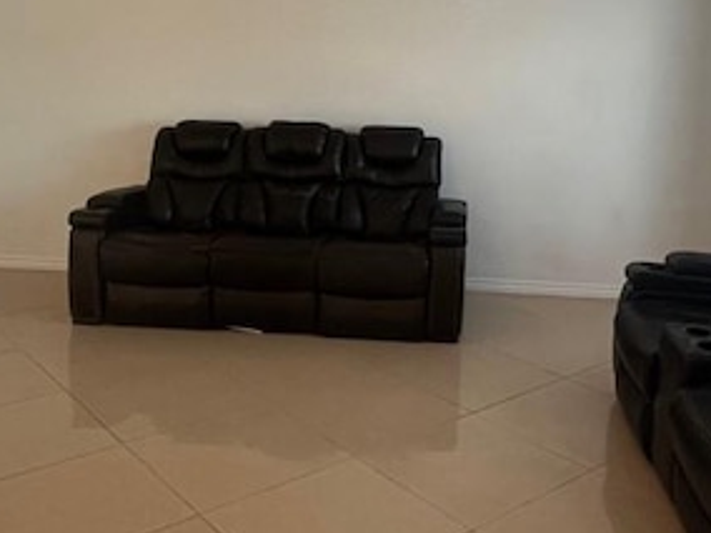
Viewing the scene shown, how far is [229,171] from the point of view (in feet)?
14.3

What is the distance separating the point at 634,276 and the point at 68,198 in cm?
365

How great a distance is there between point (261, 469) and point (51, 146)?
10.2 ft

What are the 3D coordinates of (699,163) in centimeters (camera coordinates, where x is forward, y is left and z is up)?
(436, -225, 67)

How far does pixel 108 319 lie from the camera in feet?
13.3

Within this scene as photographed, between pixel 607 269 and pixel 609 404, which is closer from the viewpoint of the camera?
pixel 609 404

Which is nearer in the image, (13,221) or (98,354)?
(98,354)

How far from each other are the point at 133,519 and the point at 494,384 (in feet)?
5.36

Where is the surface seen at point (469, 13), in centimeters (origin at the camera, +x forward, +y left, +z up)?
(430, -73, 161)

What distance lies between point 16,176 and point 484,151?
3.06 meters

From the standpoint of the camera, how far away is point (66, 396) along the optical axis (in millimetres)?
3276

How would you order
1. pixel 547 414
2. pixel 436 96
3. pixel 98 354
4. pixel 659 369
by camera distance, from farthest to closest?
pixel 436 96 → pixel 98 354 → pixel 547 414 → pixel 659 369

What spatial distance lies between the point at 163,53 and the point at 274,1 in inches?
31.1

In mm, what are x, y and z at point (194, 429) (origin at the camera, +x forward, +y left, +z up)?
(2995, 599, -603)

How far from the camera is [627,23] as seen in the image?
4206 mm

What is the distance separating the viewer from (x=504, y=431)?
2943 millimetres

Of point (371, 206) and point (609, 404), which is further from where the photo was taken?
point (371, 206)

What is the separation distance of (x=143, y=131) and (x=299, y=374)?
219 centimetres

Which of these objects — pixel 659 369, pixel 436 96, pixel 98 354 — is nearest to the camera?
pixel 659 369

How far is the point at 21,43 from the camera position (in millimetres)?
4722

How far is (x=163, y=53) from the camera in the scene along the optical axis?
4.62m

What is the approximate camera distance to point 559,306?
447 centimetres

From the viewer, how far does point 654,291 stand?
3.05 metres
